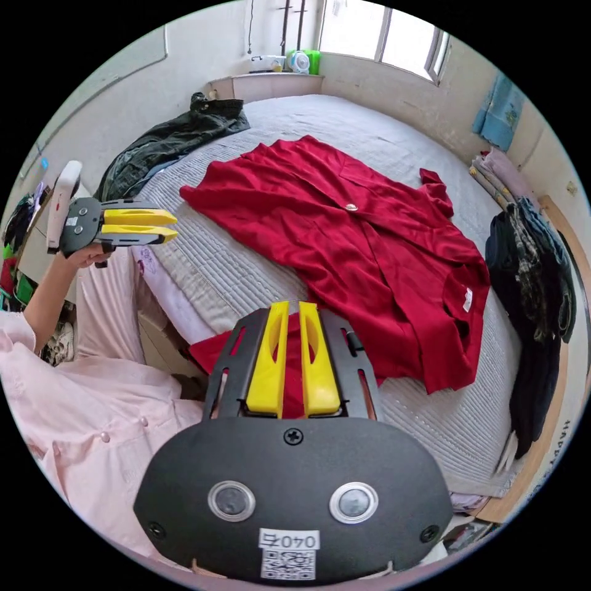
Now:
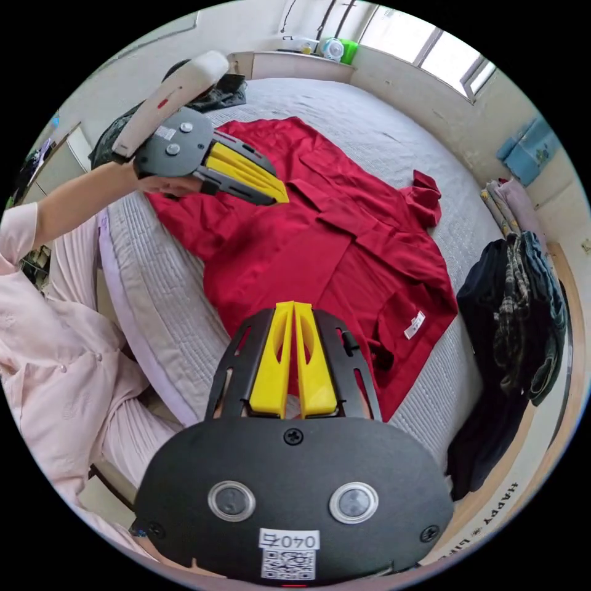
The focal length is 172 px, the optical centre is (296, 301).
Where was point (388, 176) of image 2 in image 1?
[403, 178]
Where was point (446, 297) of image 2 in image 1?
[483, 270]
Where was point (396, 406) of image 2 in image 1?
[474, 366]
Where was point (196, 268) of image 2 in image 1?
[292, 284]
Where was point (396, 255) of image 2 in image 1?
[441, 246]
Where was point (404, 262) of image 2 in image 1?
[449, 251]
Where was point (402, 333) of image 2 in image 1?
[462, 308]
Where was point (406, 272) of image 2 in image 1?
[451, 258]
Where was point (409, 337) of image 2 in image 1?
[467, 310]
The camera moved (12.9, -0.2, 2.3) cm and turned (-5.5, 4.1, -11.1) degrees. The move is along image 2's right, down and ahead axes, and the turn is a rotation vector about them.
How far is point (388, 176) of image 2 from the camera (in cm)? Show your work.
In image 1: (403, 178)
Lens distortion: too large to triangulate
Depth by eye: about 37.0 cm
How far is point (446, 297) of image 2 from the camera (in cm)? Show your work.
In image 1: (483, 270)
Lens distortion: too large to triangulate
Depth by eye: about 25.6 cm
